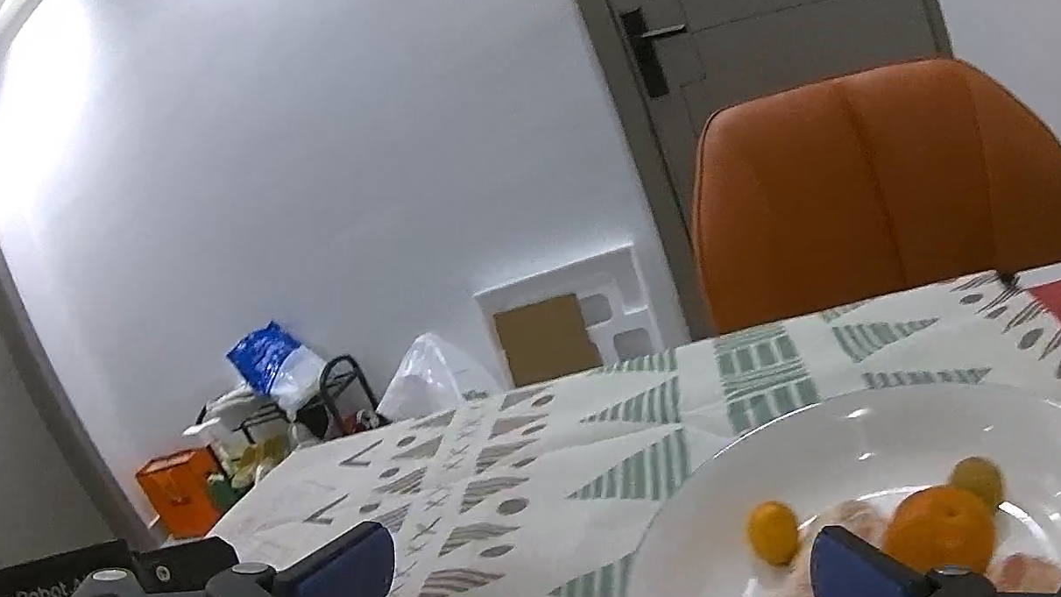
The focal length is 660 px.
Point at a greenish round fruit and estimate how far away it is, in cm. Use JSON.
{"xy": [979, 482], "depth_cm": 23.2}
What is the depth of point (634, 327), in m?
1.759
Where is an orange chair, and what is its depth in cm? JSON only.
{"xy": [887, 187], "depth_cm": 68.4}
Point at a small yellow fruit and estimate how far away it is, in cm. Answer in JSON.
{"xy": [771, 533], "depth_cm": 26.2}
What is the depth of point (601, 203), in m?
1.665
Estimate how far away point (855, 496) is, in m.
0.277
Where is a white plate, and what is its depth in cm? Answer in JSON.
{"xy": [756, 469], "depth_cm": 29.3}
